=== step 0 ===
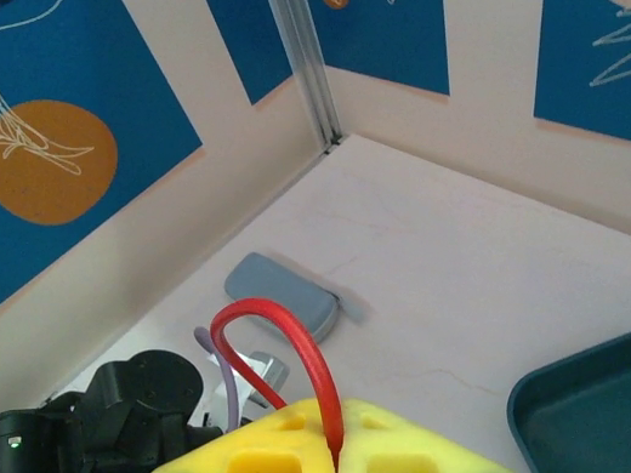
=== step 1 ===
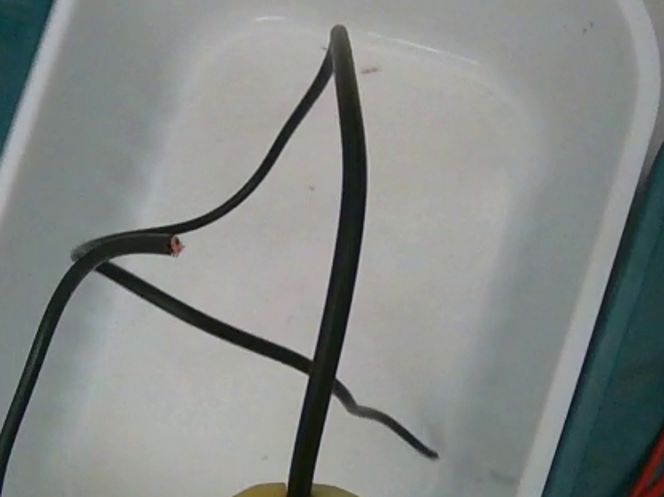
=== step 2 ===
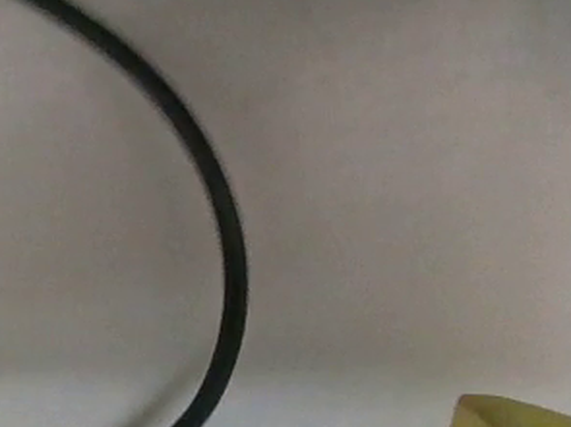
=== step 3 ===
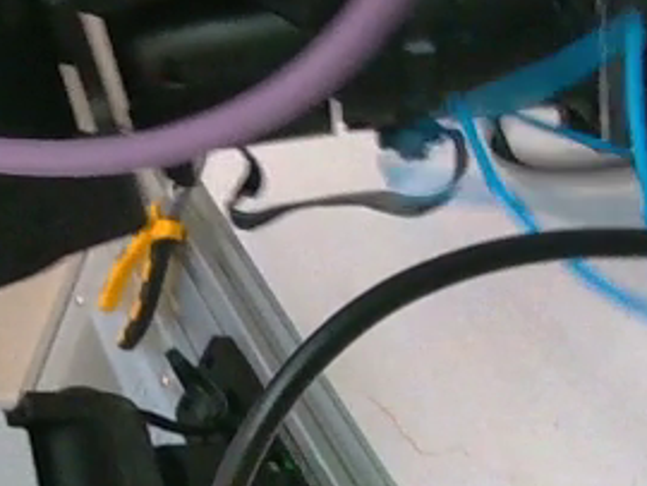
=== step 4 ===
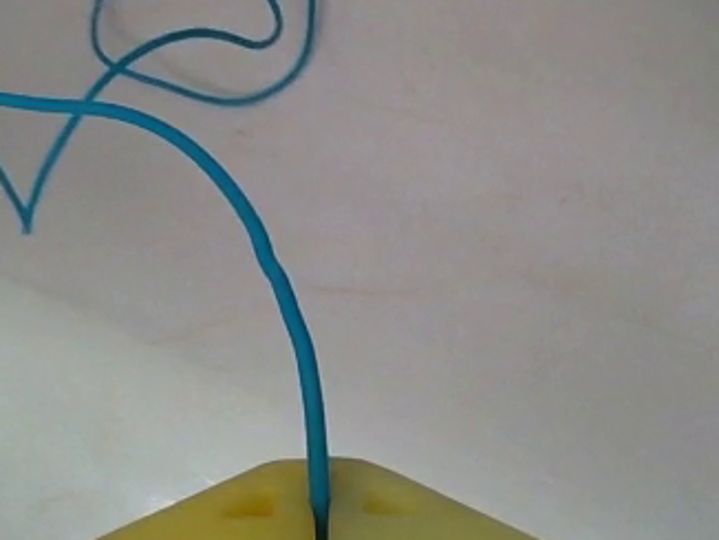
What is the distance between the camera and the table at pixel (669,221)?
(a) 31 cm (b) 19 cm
b
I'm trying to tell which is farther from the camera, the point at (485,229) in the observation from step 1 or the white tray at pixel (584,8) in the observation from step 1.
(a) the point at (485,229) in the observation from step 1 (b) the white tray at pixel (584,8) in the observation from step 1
a
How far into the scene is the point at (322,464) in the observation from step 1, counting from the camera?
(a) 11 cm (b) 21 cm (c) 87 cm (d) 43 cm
b
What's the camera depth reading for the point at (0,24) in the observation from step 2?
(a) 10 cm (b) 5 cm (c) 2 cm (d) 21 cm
a
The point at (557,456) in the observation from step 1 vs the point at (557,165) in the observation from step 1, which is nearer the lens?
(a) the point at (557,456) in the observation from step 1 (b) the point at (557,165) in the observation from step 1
a
